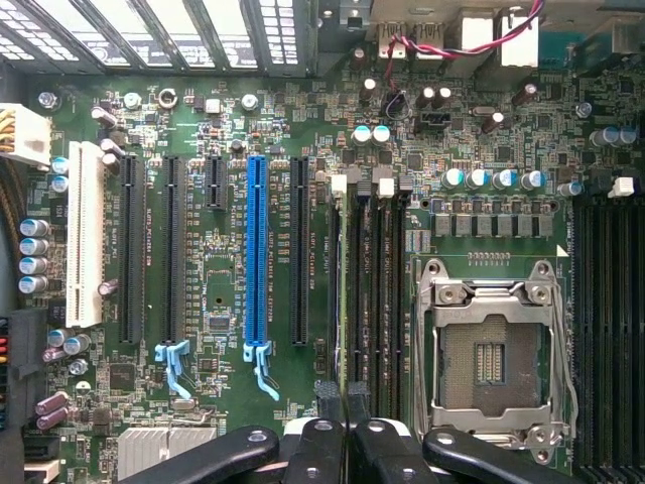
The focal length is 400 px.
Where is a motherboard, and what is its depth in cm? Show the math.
Position in the image: (222, 140)
Edges: (25, 278), (573, 267)
Size in pixels = sqrt((573 - 25)**2 + (278 - 267)**2) = 548 px
True size ~ 27.3 cm
Distance from the camera = focal length * true size / size in pixels = 400 * 27.3 / 548 = 19.9 cm
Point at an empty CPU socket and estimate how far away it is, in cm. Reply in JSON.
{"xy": [491, 347], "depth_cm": 19.9}
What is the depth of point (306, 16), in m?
0.149
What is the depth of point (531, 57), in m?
0.174
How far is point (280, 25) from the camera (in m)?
0.156
